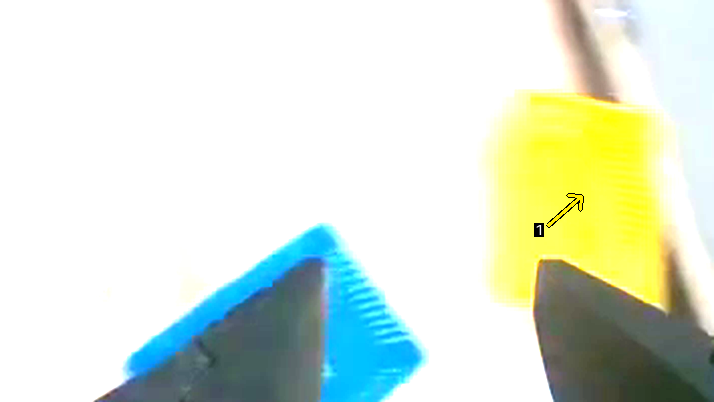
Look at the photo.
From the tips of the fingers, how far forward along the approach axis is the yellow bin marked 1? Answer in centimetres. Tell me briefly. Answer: Approx. 38.5 centimeters.
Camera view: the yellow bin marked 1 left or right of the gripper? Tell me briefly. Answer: Right, I think.
